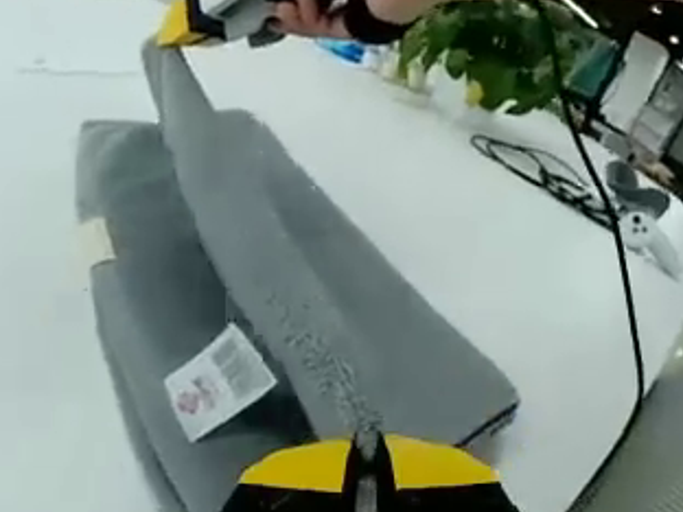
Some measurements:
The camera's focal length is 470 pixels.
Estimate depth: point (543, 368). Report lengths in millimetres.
306 mm.

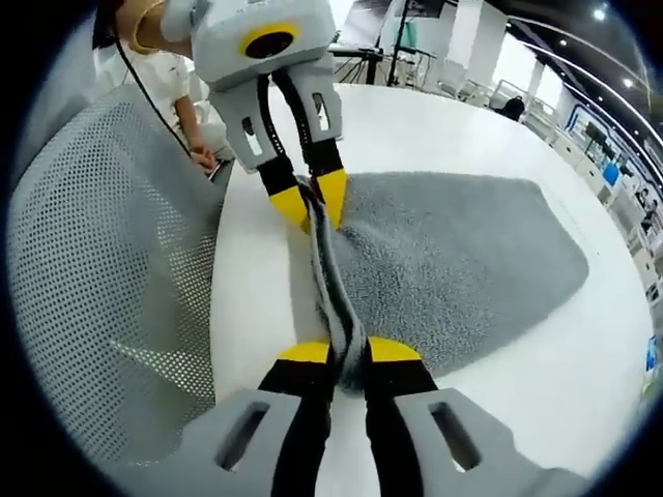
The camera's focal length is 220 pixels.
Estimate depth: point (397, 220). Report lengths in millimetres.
179 mm.

